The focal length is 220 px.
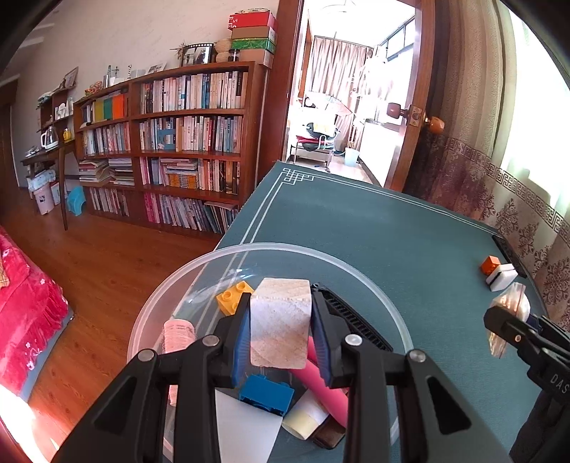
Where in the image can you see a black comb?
[351, 322]

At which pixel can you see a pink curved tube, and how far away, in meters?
(328,393), 0.113 meters

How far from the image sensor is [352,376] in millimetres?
60

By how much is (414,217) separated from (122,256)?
1.558 metres

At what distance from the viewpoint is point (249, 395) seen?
0.367 ft

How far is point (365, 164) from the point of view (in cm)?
348.2

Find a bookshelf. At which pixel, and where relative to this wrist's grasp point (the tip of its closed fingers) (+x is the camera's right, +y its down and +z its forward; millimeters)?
[178, 142], offset (-597, -621, 953)

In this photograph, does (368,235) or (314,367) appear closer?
(314,367)

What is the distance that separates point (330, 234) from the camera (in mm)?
316

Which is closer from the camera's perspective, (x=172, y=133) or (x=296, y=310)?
(x=296, y=310)

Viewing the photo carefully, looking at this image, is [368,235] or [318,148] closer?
[368,235]

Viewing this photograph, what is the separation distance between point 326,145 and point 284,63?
1.951m

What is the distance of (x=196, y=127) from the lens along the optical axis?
41.27 inches

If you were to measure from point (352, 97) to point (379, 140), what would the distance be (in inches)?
62.85

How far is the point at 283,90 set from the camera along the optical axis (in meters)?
1.008

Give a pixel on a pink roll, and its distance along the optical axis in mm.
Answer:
(178,333), 145 mm

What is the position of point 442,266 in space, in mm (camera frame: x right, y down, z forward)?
(268, 39, 287)

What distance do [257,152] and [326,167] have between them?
89.44 inches

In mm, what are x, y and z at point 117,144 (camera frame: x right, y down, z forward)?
(-1199, -724, 1143)

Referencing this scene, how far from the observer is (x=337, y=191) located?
440 millimetres

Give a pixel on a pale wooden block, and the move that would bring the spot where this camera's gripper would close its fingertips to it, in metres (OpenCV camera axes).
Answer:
(280,322), offset (0.000, 0.003, -0.031)

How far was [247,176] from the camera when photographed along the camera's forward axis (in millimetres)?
1182

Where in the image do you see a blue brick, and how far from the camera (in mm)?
[265, 394], 115 mm
